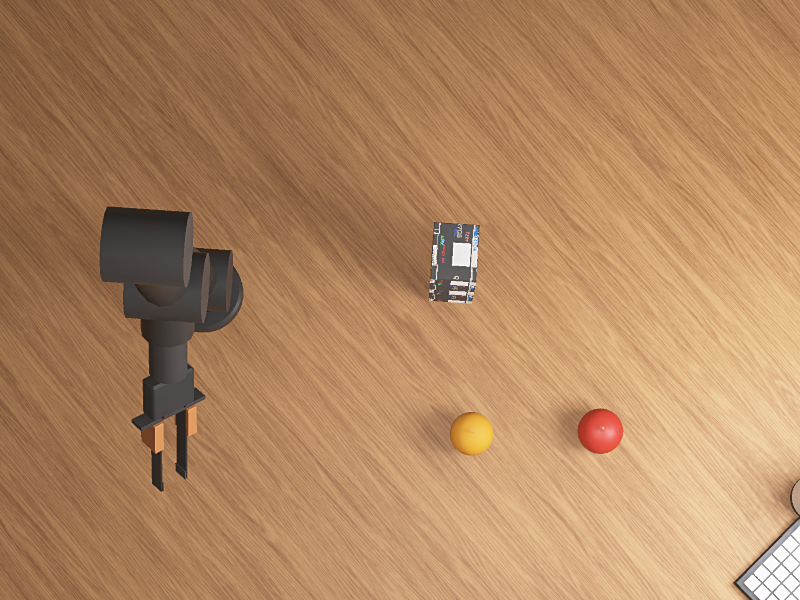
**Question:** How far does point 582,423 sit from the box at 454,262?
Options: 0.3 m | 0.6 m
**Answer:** 0.3 m

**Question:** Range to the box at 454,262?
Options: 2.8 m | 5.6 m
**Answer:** 2.8 m

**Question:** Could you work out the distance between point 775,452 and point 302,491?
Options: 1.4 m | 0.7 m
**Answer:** 0.7 m

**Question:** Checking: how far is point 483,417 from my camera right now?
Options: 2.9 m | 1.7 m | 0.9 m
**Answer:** 2.9 m

